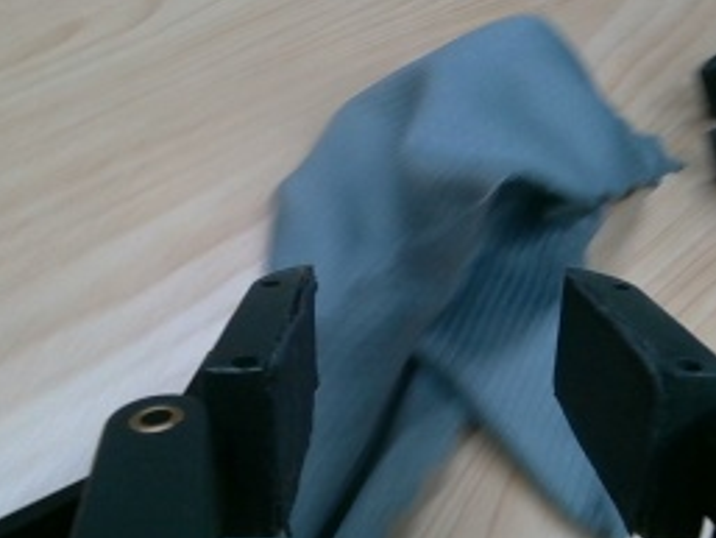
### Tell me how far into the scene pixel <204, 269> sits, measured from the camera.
16.9 centimeters.

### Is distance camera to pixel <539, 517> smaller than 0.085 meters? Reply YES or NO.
NO.

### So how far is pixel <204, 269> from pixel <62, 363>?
4.2 centimeters.

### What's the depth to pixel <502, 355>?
15.7 centimeters.

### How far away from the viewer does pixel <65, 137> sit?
19.2 centimeters.

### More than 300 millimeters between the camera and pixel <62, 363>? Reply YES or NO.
NO.

